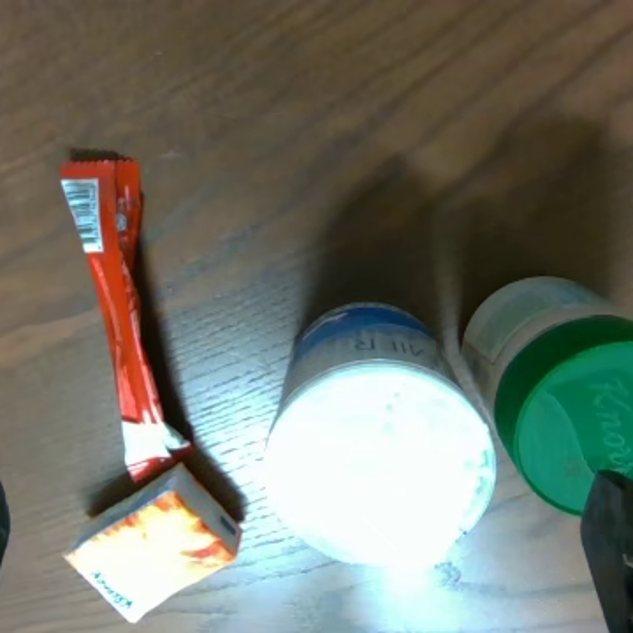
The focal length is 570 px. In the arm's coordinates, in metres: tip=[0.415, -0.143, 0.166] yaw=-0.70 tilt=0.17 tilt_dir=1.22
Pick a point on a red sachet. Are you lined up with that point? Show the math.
Red sachet: at (101, 181)
Spot straight below the gripper: (313, 290)
Gap right in the picture ≈ -0.093 m
Gap up in the picture ≈ 0.048 m
Picture right, in the arm's axes = (cos(yaw), sin(yaw)) = (cos(-0.70), sin(-0.70)) = (0.765, -0.644)
Picture up, in the arm's axes = (-sin(yaw), cos(yaw)) = (0.644, 0.765)
Move = gap right * picture right + gap up * picture up = -0.093 * (0.765, -0.644) + 0.048 * (0.644, 0.765) = (-0.040, 0.097) m
Goal = tip + move = (0.415, -0.143) + (-0.040, 0.097) = (0.375, -0.046) m
Length of the move = sqrt((-0.040)^2 + 0.097^2) = 0.105 m
Lined up (within 0.02 m)? 0.105 >= 0.02, so no
